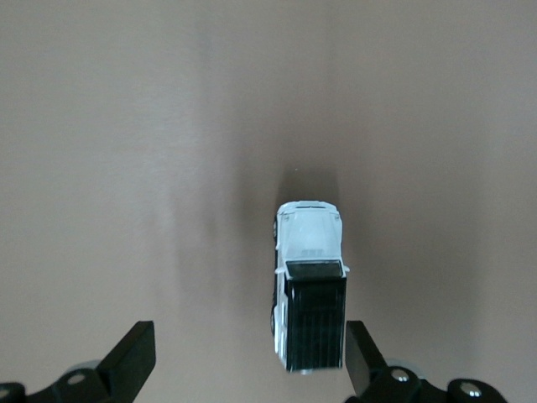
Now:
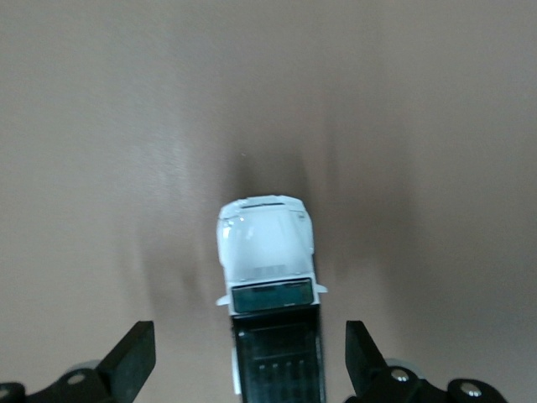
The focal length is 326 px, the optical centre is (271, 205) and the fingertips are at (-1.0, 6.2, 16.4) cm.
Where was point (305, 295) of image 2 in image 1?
[336, 271]
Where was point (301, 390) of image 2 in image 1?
[328, 334]
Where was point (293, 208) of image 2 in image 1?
[331, 211]
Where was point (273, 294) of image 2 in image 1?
[314, 268]
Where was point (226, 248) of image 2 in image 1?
[284, 234]
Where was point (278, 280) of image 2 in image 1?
[318, 259]
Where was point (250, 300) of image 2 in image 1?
[299, 271]
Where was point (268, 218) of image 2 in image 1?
[314, 216]
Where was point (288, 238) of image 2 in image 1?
[327, 231]
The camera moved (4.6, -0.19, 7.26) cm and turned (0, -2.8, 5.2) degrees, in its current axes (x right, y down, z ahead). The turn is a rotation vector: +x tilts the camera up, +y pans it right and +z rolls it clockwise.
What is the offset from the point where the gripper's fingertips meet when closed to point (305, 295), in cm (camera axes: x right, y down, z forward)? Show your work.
Match in image 1: (336, 271)
Lens distortion: small
With the camera's turn undone = (336, 271) rotated by (0, 2.8, -5.2) degrees = (359, 265)
Parallax in x = 359 - 305 = 54 px
Pixels from centre = 359 - 271 = 88 px
Depth = (focal length · move right - pixels from centre · move ahead) / parallax = (326 · 4.6 - 88 · 7.26) / 54 = (1499.6 - 638.88) / 54 = 860.72 / 54 = 15.9 cm
Right of the camera = (x - centre x) · depth / focal length = (305 - 271) · 15.9 / 326 = 1.7 cm
Down from the camera = (y - centre y) · depth / focal length = (295 - 205) · 15.9 / 326 = 4.4 cm
Offset = (right, down, depth) - fingertips = (1.7, 4.4, 15.9) - (-1.0, 6.2, 16.4) = (2.7, -1.8, -0.5) cm
Is that point where the fingertips would close? no
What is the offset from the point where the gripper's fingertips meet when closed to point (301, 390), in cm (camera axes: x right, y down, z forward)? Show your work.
Match in image 1: (328, 334)
Lens distortion: small
With the camera's turn undone = (328, 334) rotated by (0, 2.8, -5.2) degrees = (356, 329)
Parallax in y = 329 - 390 = -61 px
Pixels from centre = 329 - 205 = 124 px
Depth = (focal length · move down - pixels from centre · move ahead) / parallax = (326 · (-0.19) - 124 · 7.26) / (-61) = (-61.94 - 900.24) / (-61) = -962.18 / (-61) = 15.8 cm
Right of the camera = (x - centre x) · depth / focal length = (301 - 271) · 15.8 / 326 = 1.5 cm
Down from the camera = (y - centre y) · depth / focal length = (390 - 205) · 15.8 / 326 = 9.0 cm
Offset = (right, down, depth) - fingertips = (1.5, 9.0, 15.8) - (-1.0, 6.2, 16.4) = (2.5, 2.8, -0.6) cm
Is that point where the fingertips would close? no
